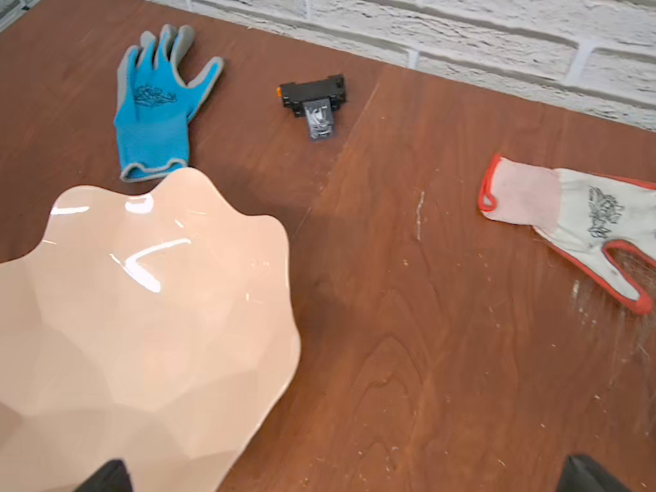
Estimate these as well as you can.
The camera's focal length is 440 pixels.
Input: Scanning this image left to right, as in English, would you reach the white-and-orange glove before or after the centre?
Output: After.
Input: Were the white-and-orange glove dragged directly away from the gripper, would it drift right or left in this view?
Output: Right.
